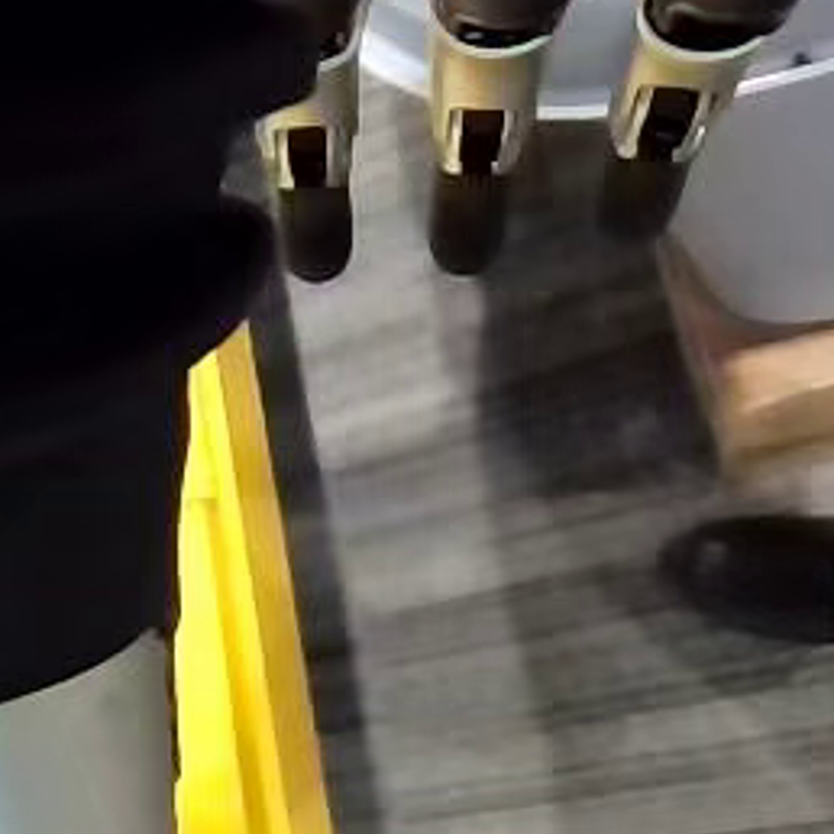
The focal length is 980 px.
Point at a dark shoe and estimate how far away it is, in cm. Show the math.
Pixel: (774, 577)
Opposite edges: (760, 635), (769, 516)
Size in pixels = √((769 − 760)² + (635 − 516)²) = 119 px
Real size ≈ 6.7 cm
Distance = focal length × real size / size in pixels = 980 × 6.7 / 119 = 55.2 cm
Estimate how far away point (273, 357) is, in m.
0.700
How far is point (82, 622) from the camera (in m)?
0.061
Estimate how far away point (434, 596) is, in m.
0.633
